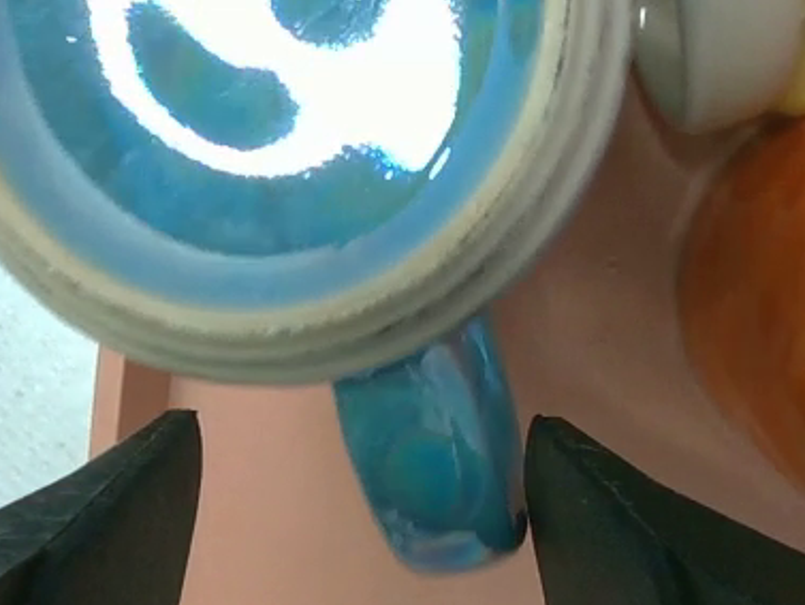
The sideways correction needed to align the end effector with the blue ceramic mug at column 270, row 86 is 0.8cm to the left.
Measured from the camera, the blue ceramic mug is 8.5cm away.
